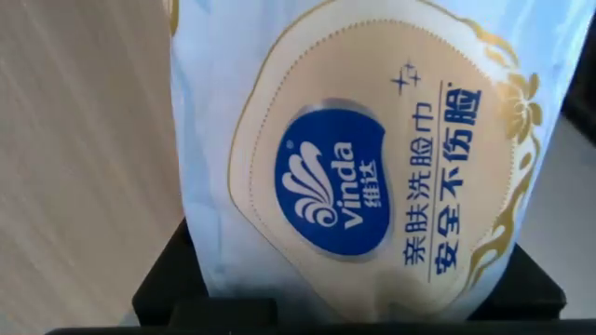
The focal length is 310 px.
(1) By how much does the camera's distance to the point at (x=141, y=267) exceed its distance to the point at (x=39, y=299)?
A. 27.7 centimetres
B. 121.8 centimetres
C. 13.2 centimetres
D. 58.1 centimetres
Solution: C
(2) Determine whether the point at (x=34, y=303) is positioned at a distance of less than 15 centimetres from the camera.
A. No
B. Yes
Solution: A
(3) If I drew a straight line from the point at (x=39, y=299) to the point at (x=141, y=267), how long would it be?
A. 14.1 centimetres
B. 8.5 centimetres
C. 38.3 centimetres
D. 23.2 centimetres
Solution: A
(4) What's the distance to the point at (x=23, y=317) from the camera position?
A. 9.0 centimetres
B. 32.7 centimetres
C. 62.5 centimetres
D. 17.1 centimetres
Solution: B
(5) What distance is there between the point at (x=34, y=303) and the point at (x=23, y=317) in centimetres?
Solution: 1.5 centimetres
